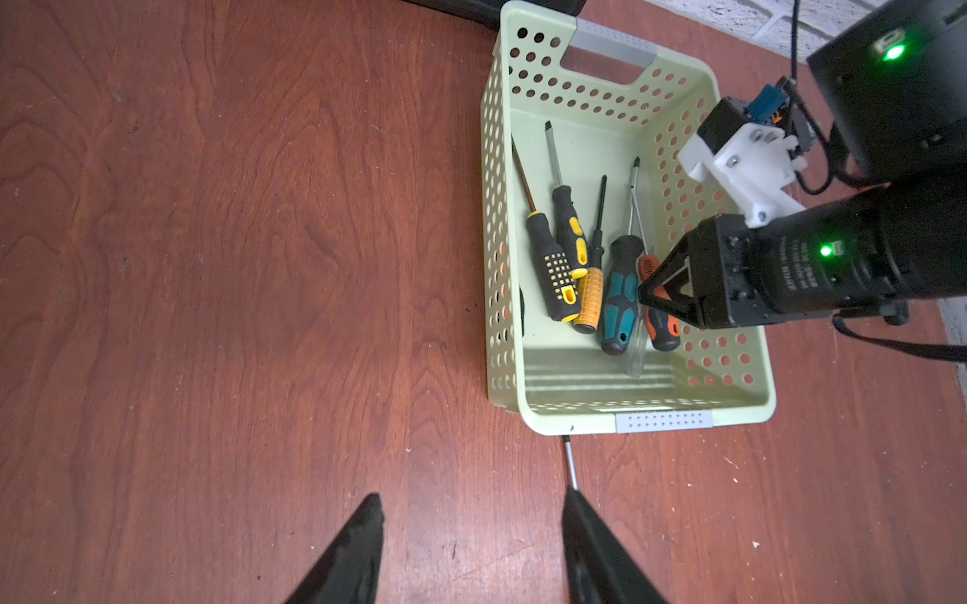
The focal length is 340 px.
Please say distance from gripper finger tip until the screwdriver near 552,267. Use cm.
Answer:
22 centimeters
